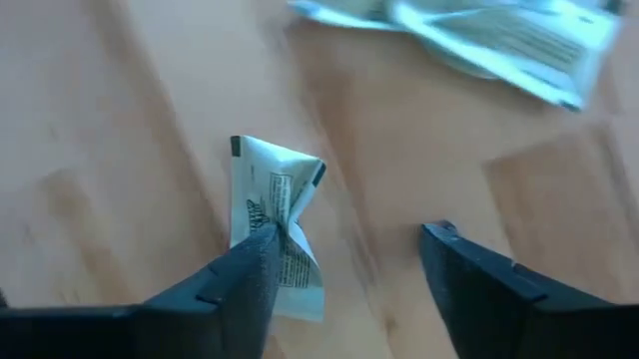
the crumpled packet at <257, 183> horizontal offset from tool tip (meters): left by 0.031
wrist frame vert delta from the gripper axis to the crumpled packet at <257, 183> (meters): up by 0.018
